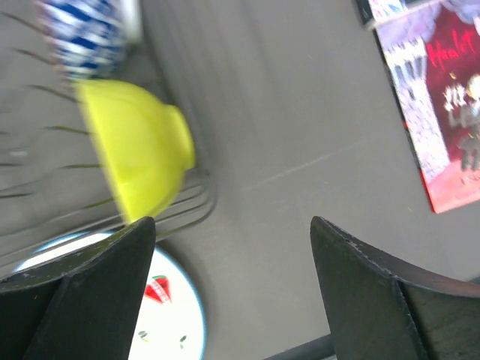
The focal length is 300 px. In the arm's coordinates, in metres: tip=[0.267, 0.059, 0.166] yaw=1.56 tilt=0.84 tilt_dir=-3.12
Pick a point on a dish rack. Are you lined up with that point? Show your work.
Dish rack: at (196, 202)
Where the gripper would land if it went straight down: (238, 197)
Error right in the picture ≈ -0.044 m
Error up in the picture ≈ -0.005 m
Picture right, in the arm's axes = (cos(yaw), sin(yaw)) = (cos(1.56), sin(1.56)) = (0.011, 1.000)
Picture up, in the arm's axes = (-sin(yaw), cos(yaw)) = (-1.000, 0.011)
Move = error right × picture right + error up × picture up = -0.044 × (0.011, 1.000) + (-0.005) × (-1.000, 0.011) = (0.005, -0.044) m
New position = tip + move = (0.267, 0.059) + (0.005, -0.044) = (0.272, 0.015) m
Distance to move = √(0.005² + (-0.044)²) = 0.044 m
Lined up (within 0.02 m)? 0.044 ≥ 0.02, so no
